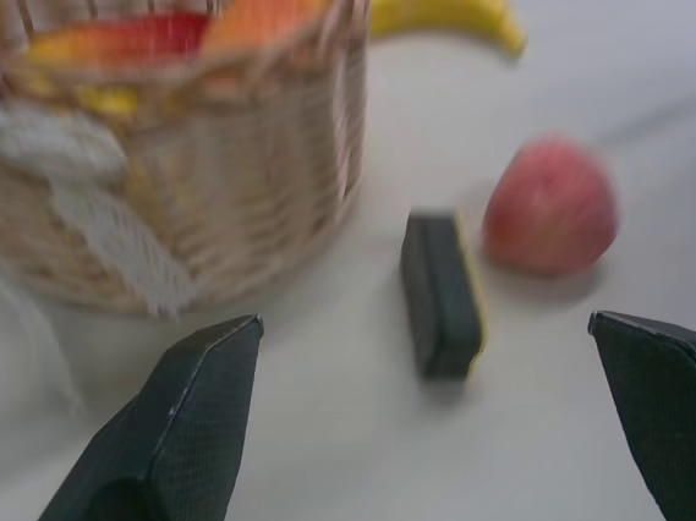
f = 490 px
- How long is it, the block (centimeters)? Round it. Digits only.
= 7
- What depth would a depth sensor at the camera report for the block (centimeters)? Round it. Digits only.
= 19
